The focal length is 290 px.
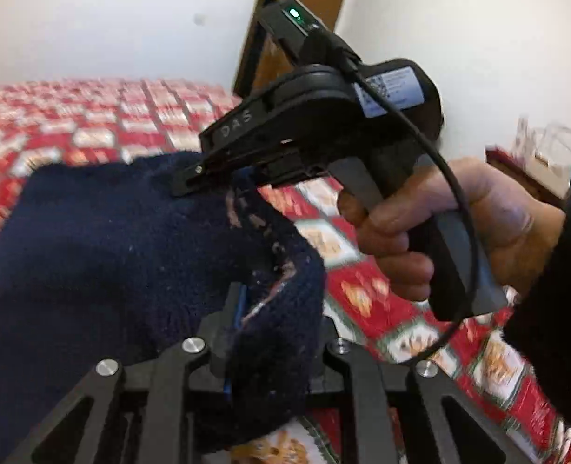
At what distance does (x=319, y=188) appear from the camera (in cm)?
51.4

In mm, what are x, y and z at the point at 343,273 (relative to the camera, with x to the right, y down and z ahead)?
(69, 49, 330)

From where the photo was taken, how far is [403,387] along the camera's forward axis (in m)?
0.069

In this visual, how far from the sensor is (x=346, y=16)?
214.4 centimetres

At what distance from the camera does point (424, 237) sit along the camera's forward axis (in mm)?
131

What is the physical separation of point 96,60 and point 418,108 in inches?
86.57

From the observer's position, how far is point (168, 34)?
1.605m

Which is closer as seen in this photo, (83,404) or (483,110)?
(83,404)

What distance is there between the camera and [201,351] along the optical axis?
0.077 m

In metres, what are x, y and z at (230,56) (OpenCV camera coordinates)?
(-0.437, -1.450, 1.997)

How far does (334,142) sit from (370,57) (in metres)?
2.524

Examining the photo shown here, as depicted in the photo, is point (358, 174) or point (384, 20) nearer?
point (358, 174)

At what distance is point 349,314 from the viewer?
279 millimetres

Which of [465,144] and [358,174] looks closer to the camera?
[358,174]

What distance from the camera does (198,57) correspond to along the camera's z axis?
1.860 m

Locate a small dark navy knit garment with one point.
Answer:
(104,265)

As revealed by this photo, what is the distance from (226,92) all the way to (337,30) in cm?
189.2

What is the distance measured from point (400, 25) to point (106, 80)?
2131mm
